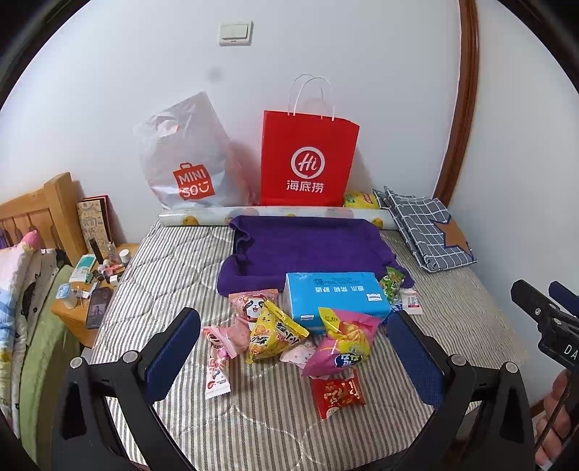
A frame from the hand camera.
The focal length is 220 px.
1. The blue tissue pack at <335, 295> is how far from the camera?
~31.5 cm.
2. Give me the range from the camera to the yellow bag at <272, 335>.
~24.4 cm.
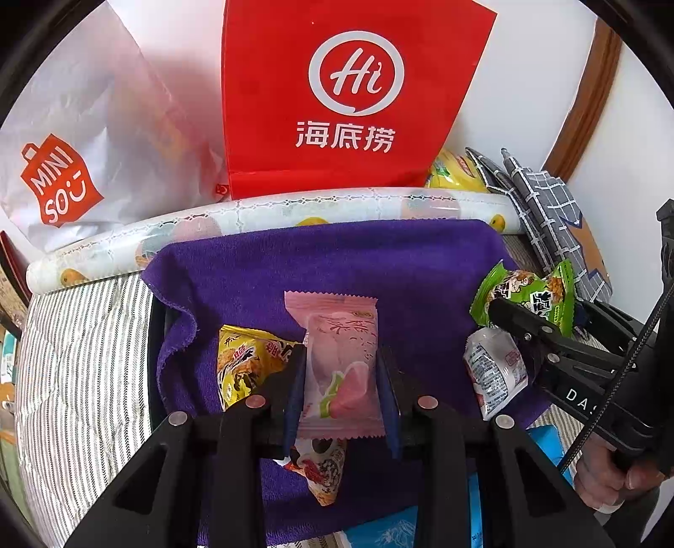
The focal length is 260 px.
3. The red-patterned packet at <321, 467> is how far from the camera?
~9.8 cm.
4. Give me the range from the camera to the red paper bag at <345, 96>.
~17.9 cm.
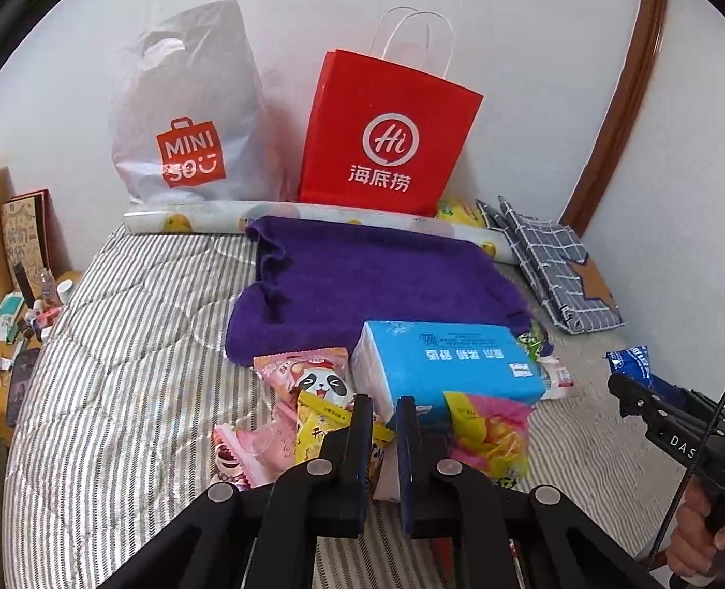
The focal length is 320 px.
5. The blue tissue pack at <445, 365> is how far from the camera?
~23.0 cm.
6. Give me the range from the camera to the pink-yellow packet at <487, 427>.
~18.8 cm.
